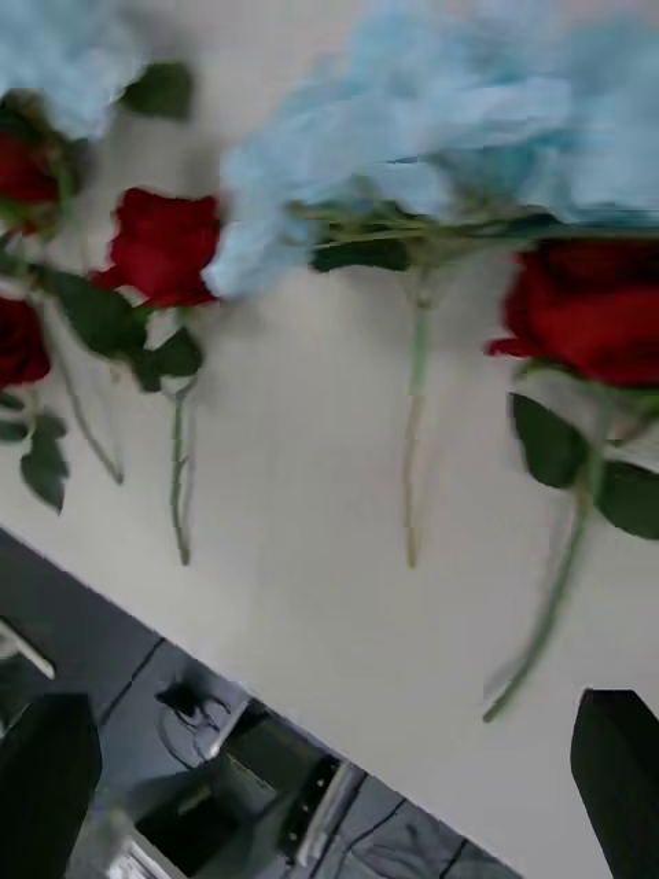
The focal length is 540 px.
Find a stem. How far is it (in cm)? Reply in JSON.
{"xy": [607, 407], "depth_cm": 24.5}
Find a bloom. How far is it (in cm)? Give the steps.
Position in the image: (21, 346)
Endpoints: (25, 302), (25, 382)
Apparent size = 382 - 302 = 80 px
Real size ≈ 7.0 cm
Depth = focal length * real size / apparent size = 540 * 7.0 / 80 = 47.2 cm
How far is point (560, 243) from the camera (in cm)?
20.0
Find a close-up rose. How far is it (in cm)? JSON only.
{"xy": [604, 312], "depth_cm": 17.9}
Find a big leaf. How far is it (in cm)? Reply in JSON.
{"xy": [552, 449], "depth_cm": 26.3}
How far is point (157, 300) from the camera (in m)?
0.333
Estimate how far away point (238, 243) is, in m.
0.218
